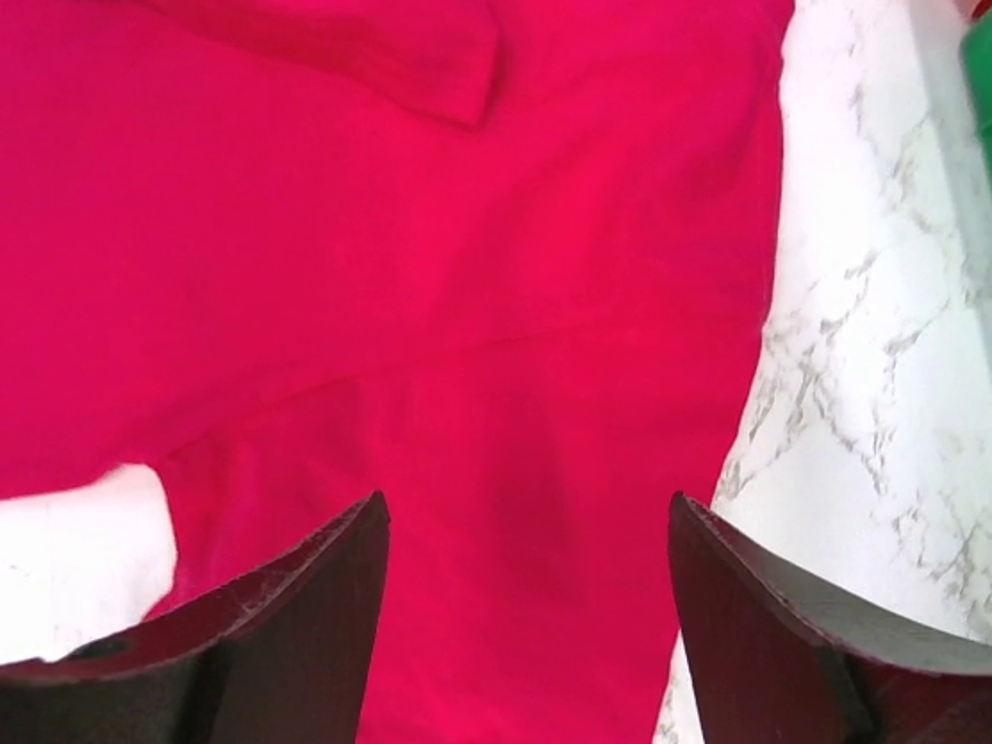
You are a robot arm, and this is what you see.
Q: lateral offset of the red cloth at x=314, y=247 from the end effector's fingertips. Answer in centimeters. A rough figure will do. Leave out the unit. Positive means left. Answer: 7
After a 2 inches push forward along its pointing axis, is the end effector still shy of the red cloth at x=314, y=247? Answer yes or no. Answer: Yes.
